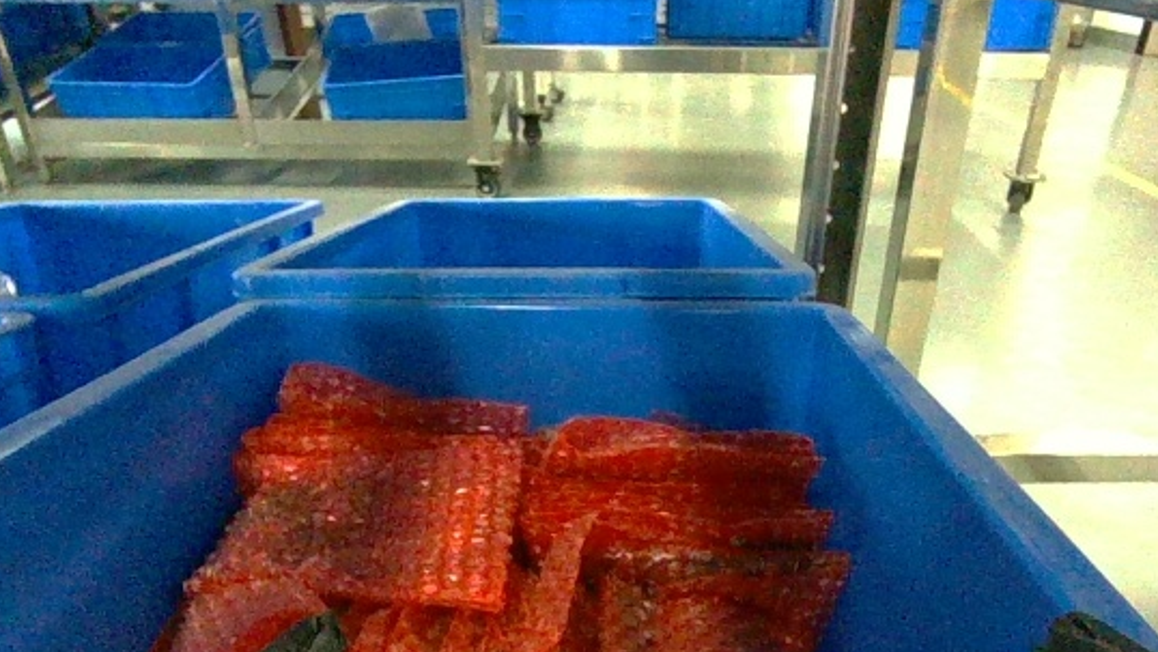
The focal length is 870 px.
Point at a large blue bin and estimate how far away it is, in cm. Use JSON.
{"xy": [422, 248], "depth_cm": 93.0}
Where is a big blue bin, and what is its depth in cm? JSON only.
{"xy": [967, 560], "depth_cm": 26.9}
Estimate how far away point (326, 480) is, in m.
0.43
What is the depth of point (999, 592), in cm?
24.5
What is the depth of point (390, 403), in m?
0.47
